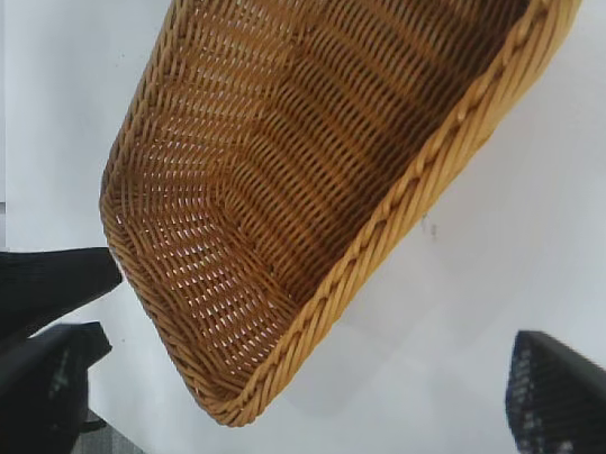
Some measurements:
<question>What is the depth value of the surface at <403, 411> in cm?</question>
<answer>The surface at <403, 411> lies at roughly 32 cm from the camera.</answer>
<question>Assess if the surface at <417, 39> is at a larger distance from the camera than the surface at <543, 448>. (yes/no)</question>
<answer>Yes.</answer>
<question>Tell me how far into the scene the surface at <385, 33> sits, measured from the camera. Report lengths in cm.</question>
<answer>The depth of the surface at <385, 33> is 31 cm.</answer>
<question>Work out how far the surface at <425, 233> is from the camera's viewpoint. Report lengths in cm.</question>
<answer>The camera's distance to the surface at <425, 233> comes out to 30 cm.</answer>
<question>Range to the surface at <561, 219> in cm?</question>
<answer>The range from the camera to the surface at <561, 219> is 26 cm.</answer>
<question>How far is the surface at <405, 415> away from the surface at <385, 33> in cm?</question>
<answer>The distance of the surface at <405, 415> from the surface at <385, 33> is about 21 cm.</answer>
